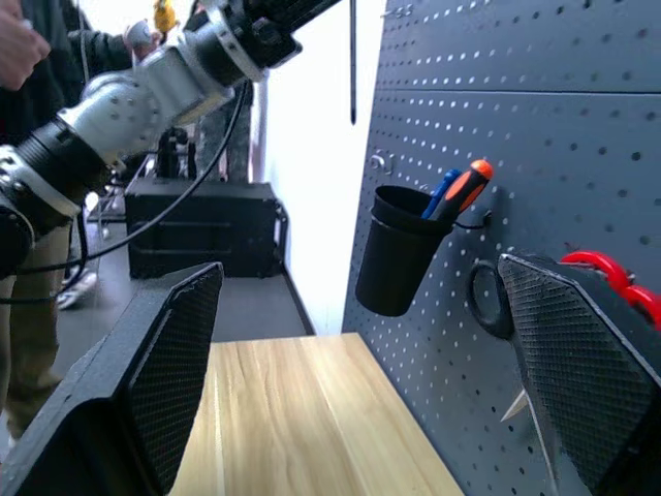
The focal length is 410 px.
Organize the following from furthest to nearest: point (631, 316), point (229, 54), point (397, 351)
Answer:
1. point (397, 351)
2. point (229, 54)
3. point (631, 316)

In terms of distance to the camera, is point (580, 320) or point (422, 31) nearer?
point (580, 320)

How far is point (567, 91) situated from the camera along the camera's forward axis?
28.6cm

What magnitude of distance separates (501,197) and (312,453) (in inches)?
12.85

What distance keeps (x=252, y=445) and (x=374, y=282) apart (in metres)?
0.23

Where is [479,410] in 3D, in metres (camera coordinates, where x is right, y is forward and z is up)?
(0.151, 0.394, -0.162)

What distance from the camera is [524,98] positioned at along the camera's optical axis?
323mm

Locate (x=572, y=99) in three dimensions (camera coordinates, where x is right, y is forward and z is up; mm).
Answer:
(173, 281, 102)

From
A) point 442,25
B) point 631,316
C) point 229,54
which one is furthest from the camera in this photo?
point 442,25

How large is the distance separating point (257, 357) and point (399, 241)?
1.079ft

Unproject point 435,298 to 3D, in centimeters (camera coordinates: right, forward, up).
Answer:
(12.6, 46.4, -6.0)

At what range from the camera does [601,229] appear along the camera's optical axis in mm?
263

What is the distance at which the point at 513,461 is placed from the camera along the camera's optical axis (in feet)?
1.14

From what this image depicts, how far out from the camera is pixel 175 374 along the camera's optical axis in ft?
0.24

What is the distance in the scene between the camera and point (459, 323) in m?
0.42

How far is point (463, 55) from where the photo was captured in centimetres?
39.8

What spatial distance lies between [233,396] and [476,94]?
43.6 cm

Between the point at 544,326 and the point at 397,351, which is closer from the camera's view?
the point at 544,326

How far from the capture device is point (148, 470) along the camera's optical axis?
6.4 centimetres

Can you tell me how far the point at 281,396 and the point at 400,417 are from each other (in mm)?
150

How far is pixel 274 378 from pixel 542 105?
43.8 centimetres

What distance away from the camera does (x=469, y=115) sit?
1.279ft

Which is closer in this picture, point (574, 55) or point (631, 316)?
point (631, 316)
